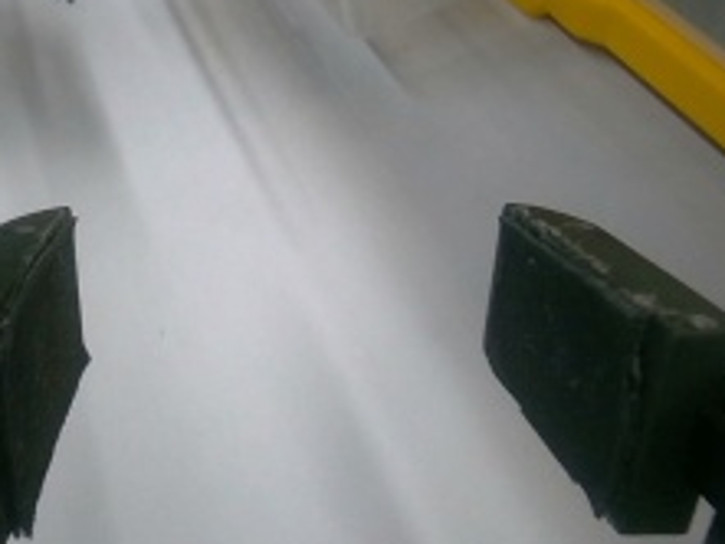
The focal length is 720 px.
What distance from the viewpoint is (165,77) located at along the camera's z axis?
26.1cm

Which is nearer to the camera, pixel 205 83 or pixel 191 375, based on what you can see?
pixel 191 375

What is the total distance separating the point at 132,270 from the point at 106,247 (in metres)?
0.014

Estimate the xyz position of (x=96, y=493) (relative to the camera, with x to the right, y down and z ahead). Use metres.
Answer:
(-0.068, 0.057, 0.175)

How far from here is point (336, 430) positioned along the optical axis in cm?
18.2

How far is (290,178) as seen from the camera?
229 millimetres

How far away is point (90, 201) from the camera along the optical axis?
0.229 meters

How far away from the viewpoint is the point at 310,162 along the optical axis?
0.765ft

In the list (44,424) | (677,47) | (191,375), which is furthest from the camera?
(677,47)

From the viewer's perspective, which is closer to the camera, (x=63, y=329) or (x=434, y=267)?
(x=63, y=329)

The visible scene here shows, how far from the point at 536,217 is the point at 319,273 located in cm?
11.2

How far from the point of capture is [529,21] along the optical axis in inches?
10.27

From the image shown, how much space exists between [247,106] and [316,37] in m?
0.041

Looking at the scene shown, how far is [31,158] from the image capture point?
242 millimetres

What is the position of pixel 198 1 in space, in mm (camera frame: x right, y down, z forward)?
(-67, -111, 286)

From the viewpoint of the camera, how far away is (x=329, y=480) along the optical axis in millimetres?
175

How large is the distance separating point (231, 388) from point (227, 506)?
0.032 m

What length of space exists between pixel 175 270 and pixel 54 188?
0.061m

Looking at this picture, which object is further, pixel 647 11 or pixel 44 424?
pixel 647 11

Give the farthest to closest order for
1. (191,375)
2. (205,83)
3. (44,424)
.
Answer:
(205,83) > (191,375) > (44,424)

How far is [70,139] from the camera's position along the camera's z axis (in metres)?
0.246

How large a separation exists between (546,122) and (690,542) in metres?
0.126

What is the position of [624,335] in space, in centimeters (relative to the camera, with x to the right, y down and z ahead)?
(2.7, 0.7, 8.2)
